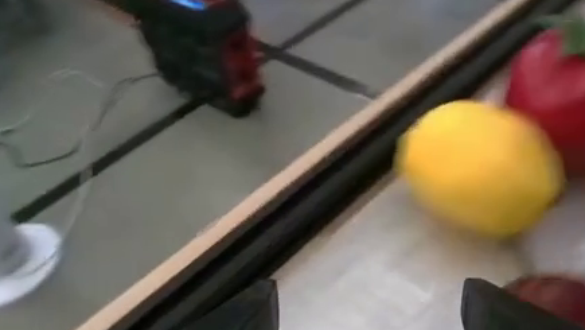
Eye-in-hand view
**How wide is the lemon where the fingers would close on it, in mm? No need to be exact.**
Roughly 65 millimeters.

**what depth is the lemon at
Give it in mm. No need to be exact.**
Roughly 169 millimeters.

